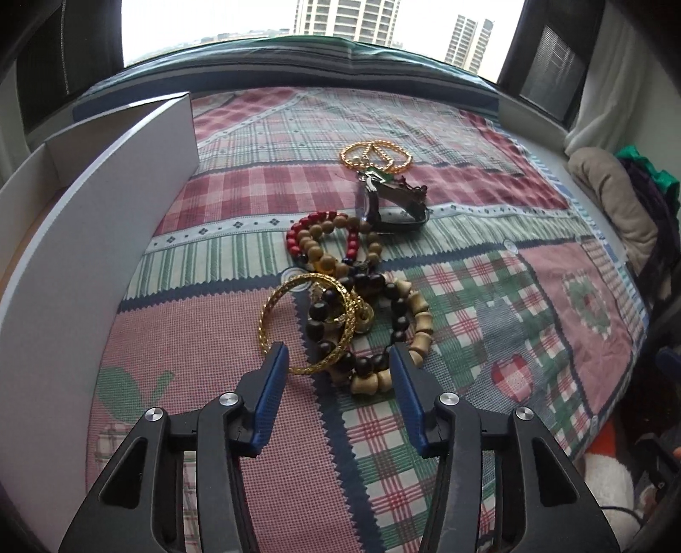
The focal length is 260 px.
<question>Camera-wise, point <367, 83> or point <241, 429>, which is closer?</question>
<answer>point <241, 429></answer>
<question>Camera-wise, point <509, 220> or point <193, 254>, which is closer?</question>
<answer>point <193, 254></answer>
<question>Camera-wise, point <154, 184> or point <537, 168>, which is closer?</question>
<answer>point <154, 184></answer>
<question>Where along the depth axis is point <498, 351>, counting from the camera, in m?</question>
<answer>0.183</answer>
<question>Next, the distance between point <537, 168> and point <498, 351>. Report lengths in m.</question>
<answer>0.584</answer>
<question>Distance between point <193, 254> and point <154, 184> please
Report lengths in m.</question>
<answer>0.079</answer>
